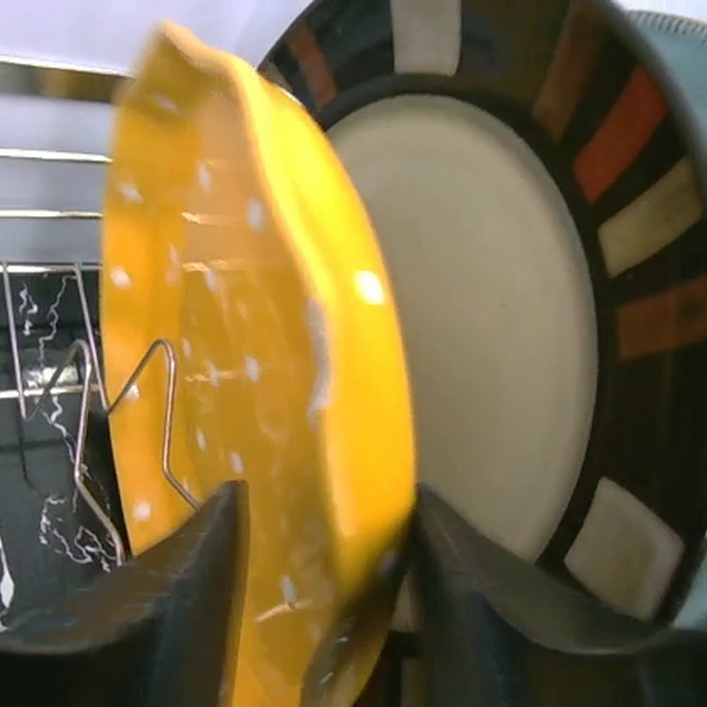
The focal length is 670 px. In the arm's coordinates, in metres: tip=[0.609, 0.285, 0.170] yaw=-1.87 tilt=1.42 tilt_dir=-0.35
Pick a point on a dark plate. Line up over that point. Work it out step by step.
Dark plate: at (560, 71)
Where the gripper would land: (325, 499)
Error right in the picture ≈ 0.029 m
Error up in the picture ≈ 0.075 m
Picture right, in the arm's axes = (cos(yaw), sin(yaw)) = (cos(-1.87), sin(-1.87)) = (-0.295, -0.956)
Picture up, in the arm's axes = (-sin(yaw), cos(yaw)) = (0.956, -0.295)
Move = error right × picture right + error up × picture up = 0.029 × (-0.295, -0.956) + 0.075 × (0.956, -0.295) = (0.063, -0.050) m
Goal = tip + move = (0.609, 0.285) + (0.063, -0.050) = (0.672, 0.235) m
Distance to move = √(0.063² + (-0.050)²) = 0.080 m
Lined up to begin with (within 0.02 m)? 0.080 ≥ 0.02, so no
